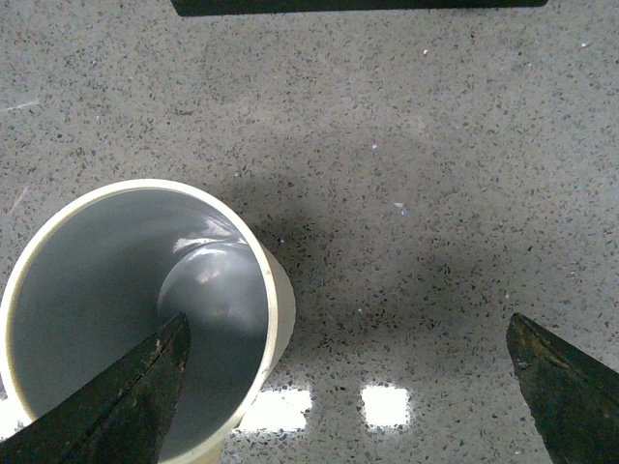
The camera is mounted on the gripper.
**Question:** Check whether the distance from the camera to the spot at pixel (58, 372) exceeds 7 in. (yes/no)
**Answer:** No.

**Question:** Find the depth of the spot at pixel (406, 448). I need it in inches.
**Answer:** Roughly 7.4 in.

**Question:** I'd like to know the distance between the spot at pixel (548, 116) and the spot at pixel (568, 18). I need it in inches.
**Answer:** Straight line: 2.5 in.

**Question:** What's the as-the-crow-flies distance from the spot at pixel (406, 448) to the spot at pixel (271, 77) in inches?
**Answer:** The distance is about 8.3 in.

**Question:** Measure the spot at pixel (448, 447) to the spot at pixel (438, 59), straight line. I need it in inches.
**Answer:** My estimate is 8.3 in.

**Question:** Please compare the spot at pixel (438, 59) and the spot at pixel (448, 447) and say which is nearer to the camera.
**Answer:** The spot at pixel (448, 447), I think.

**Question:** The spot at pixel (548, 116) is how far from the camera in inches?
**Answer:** Roughly 8.5 in from the viewpoint.

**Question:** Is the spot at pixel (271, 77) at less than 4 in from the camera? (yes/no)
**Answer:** No.

